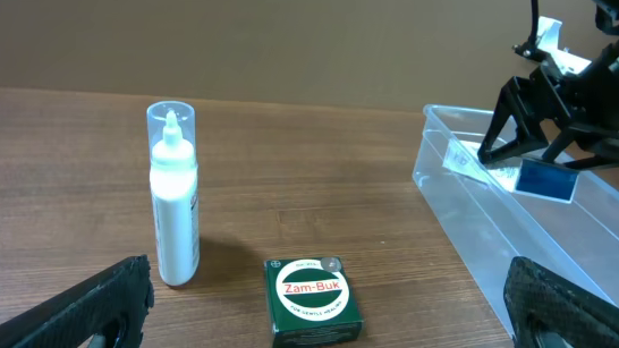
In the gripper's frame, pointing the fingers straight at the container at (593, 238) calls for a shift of 257 mm to the right and 167 mm down.
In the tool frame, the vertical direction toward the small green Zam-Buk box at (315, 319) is down.
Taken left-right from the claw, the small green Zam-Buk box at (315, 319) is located 10 mm to the left.
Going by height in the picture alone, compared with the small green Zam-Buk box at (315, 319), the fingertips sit higher.
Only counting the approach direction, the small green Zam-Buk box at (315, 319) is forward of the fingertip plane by 106 mm.
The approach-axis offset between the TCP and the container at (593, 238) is 211 mm.
